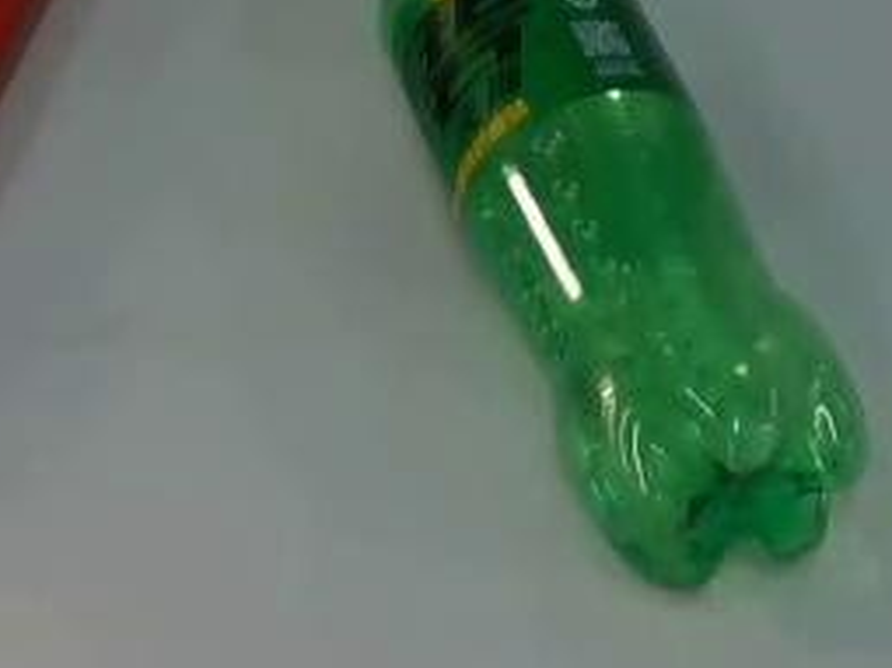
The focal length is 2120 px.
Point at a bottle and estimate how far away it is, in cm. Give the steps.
Pixel: (708, 407)
Endpoints: (473, 243), (699, 116)
Span in the image = √((699 - 473)² + (243 - 116)²) = 259 px
Physical span ≈ 5.8 cm
Depth = focal length × physical span / span in the image = 2120 × 5.8 / 259 = 47.5 cm
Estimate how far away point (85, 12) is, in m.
0.574
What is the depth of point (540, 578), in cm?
45.7
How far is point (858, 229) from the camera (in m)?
0.522
